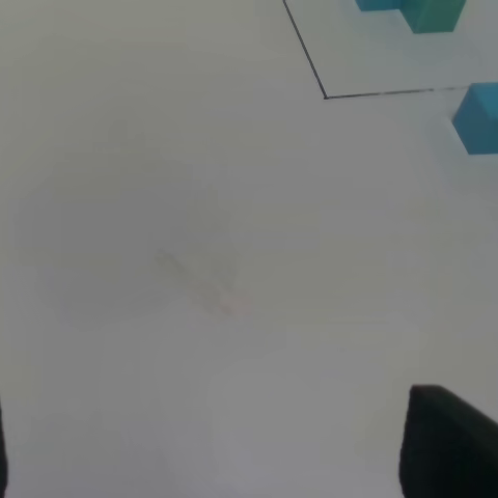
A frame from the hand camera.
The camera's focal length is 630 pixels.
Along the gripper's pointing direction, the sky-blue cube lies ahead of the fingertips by thirty-eight centimetres.
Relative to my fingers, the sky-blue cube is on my right.
